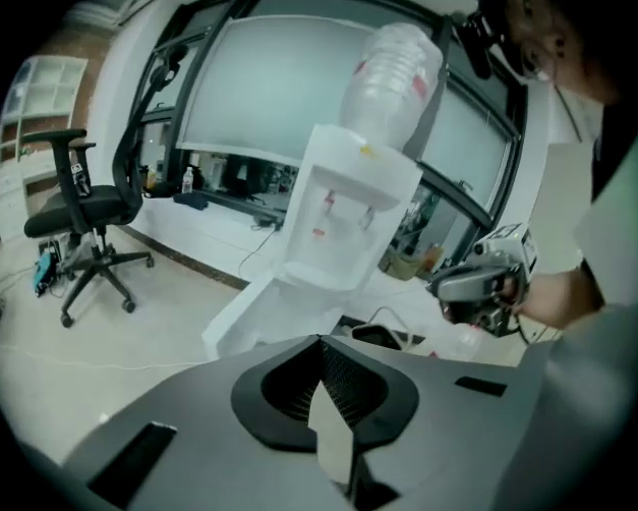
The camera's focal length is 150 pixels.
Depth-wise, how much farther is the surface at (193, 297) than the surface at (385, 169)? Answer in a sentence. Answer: The surface at (193, 297) sits 356 mm further back.
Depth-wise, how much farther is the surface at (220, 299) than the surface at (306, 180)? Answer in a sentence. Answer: The surface at (220, 299) sits 397 mm further back.
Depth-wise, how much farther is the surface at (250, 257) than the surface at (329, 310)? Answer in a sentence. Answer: The surface at (250, 257) sits 184 mm further back.
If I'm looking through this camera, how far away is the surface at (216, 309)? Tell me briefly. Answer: Roughly 694 mm from the viewpoint.
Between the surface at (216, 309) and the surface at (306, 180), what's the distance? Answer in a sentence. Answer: I'd say 771 mm.
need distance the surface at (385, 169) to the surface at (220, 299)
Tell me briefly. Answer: Best guess: 952 mm.
